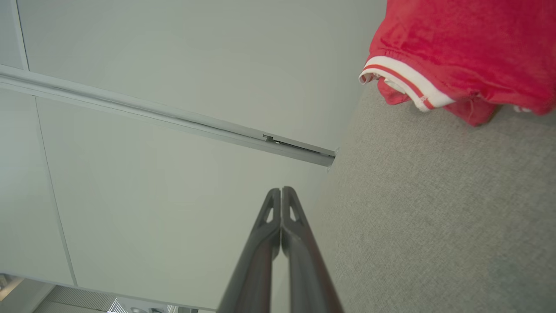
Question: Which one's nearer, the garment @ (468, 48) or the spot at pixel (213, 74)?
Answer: the garment @ (468, 48)

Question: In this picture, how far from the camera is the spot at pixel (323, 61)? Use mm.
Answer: 643 mm

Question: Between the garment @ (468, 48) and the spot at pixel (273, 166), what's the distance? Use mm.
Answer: 690 mm

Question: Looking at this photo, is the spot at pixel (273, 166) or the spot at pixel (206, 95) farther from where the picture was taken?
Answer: the spot at pixel (273, 166)

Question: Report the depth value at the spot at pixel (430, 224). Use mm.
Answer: 172 mm

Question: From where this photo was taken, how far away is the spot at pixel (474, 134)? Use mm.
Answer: 154 mm

